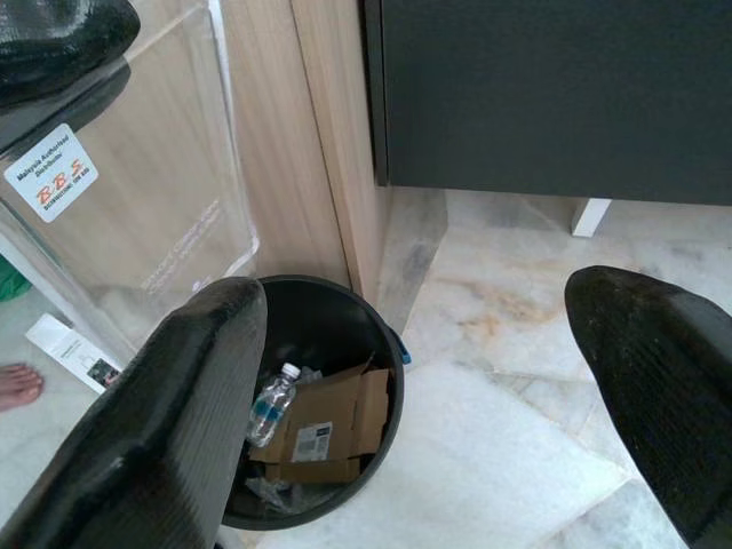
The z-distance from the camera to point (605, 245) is 88.9cm.
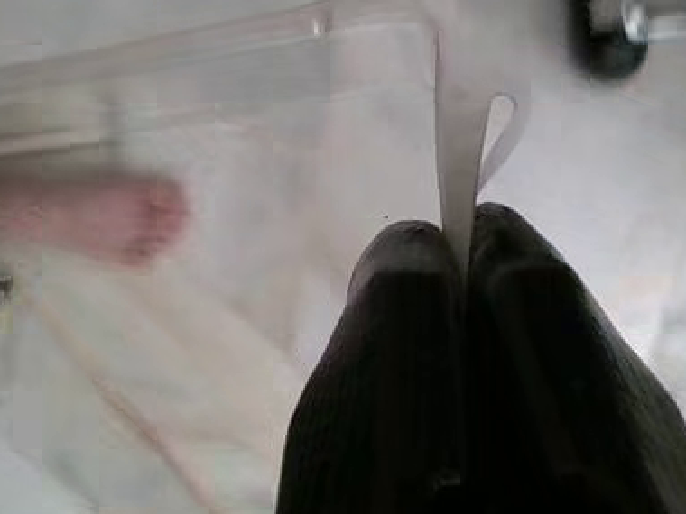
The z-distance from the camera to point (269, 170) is 66.2cm.
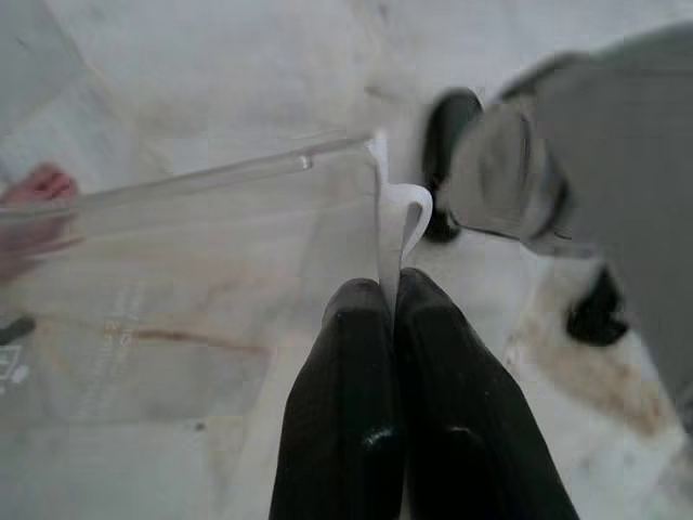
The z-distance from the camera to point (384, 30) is 58.0cm.
